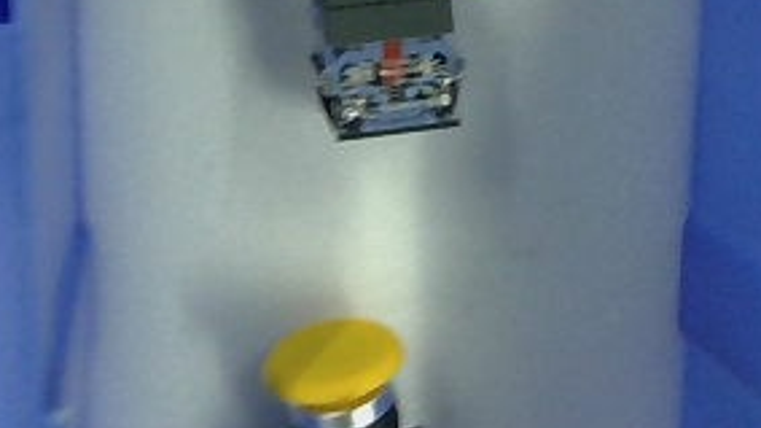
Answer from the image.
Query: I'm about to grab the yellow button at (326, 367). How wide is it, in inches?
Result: 1.5in.
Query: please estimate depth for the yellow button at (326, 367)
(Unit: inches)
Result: 13.1in.
